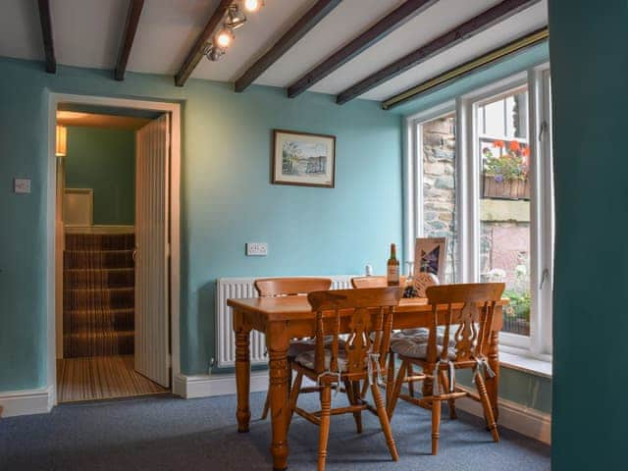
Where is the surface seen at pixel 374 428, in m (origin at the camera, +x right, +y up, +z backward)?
(0.35, -1.13, -3.28)

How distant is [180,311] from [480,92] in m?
2.70

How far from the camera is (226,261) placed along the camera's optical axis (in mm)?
4207

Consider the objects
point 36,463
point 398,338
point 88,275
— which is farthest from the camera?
point 88,275

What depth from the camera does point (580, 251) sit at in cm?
115

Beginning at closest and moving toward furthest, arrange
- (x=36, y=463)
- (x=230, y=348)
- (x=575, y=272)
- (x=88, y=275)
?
(x=575, y=272), (x=36, y=463), (x=230, y=348), (x=88, y=275)

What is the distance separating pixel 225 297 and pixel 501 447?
6.93 feet

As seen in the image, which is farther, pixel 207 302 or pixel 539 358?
pixel 207 302

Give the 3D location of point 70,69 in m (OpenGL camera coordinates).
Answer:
(-1.66, 1.13, -3.81)

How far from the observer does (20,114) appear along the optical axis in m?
3.70

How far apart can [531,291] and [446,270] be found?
0.92 meters

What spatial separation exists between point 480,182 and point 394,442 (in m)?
2.00

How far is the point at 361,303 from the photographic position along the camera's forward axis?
2.62 metres

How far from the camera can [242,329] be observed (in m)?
3.19

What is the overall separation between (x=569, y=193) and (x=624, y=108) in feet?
0.65

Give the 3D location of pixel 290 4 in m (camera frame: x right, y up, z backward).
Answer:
(-0.12, 1.19, -2.88)

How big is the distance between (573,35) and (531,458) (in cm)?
230

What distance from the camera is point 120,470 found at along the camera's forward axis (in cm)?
269

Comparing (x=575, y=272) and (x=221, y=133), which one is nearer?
(x=575, y=272)

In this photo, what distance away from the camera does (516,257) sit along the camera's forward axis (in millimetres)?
3764

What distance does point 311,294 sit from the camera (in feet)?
8.44

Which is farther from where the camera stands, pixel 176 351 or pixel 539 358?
pixel 176 351

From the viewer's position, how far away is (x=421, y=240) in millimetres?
3641
